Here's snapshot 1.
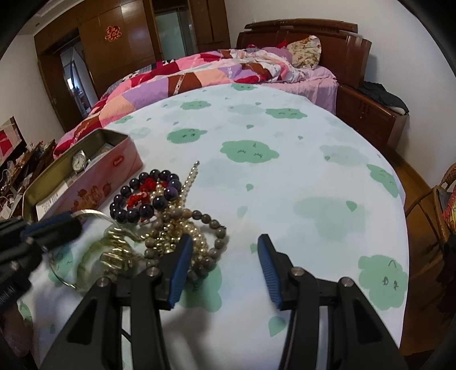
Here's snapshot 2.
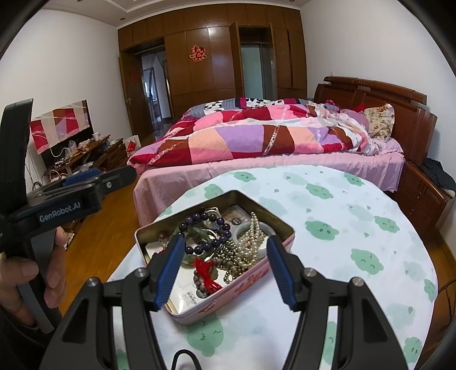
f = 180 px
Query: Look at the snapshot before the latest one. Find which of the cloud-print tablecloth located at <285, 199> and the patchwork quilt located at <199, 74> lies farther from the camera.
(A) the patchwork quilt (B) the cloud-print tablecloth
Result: (A)
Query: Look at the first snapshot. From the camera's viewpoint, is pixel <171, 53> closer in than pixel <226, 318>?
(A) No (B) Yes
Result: (A)
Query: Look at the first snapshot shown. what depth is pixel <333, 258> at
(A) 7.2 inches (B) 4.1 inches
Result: (B)
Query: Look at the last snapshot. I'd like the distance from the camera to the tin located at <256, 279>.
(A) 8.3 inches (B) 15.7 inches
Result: (A)
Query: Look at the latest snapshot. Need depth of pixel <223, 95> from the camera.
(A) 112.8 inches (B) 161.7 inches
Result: (A)
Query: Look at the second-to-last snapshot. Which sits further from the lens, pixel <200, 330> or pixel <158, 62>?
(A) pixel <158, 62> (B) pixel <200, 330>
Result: (A)
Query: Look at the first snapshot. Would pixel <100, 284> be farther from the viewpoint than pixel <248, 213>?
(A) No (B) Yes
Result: (A)
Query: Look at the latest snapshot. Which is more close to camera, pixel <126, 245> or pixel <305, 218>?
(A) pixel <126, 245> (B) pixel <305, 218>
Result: (B)
